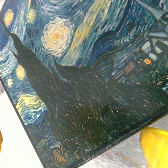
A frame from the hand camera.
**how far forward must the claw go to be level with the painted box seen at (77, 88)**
2.3 cm.

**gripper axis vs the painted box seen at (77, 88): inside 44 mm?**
Yes.

